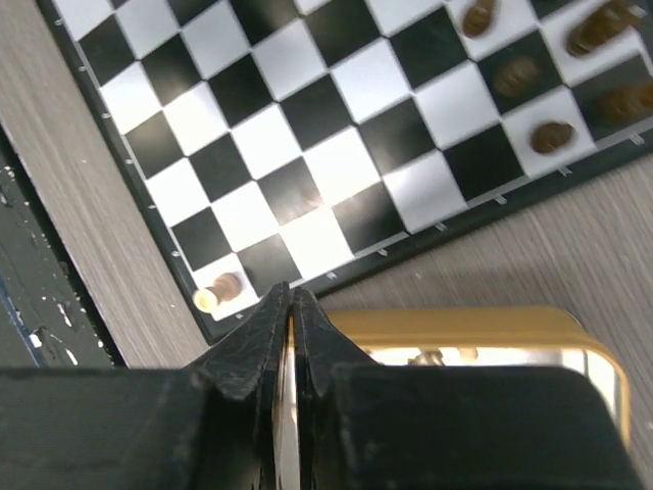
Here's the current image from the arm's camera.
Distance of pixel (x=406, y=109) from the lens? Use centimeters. It's roughly 22.9 cm from the lens.
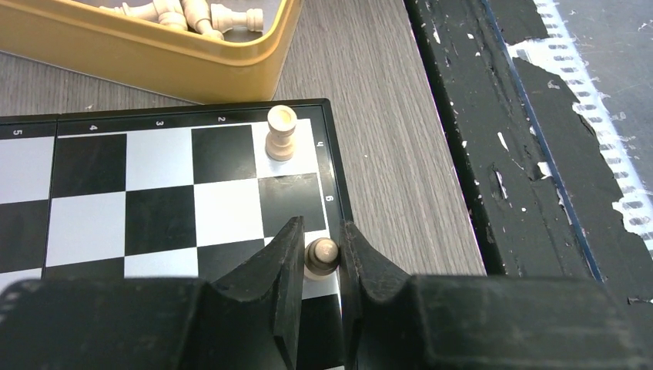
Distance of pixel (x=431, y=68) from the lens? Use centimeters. It's roughly 24.3 cm from the lens.
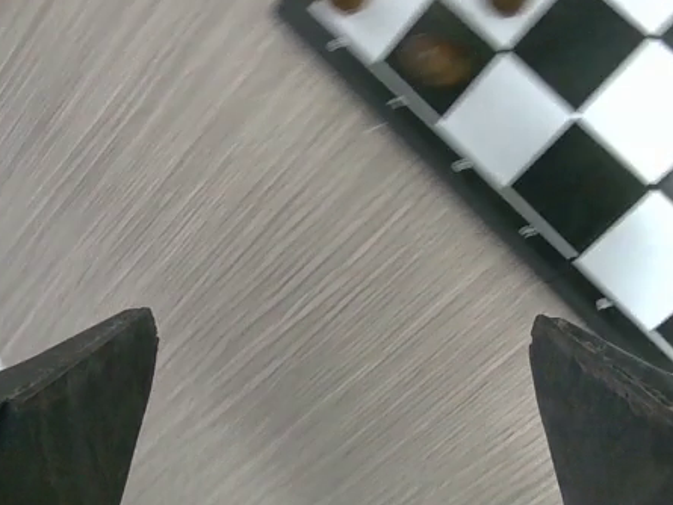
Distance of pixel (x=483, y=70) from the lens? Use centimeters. It's roughly 21.5 cm from the lens.
